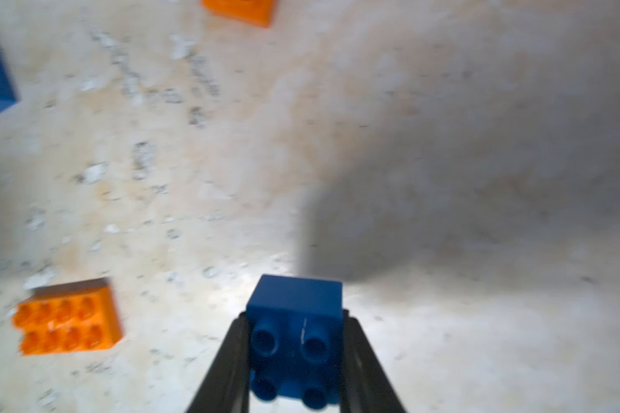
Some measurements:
required vertical TCP shift to the square blue brick near x=295, y=313, wrist frame:
1.7 cm up
jaw tip to the orange oblong lego brick near x=65, y=320 distance:
14.6 cm
hand lateral shift for the square blue brick near x=295, y=313:
0.2 cm right
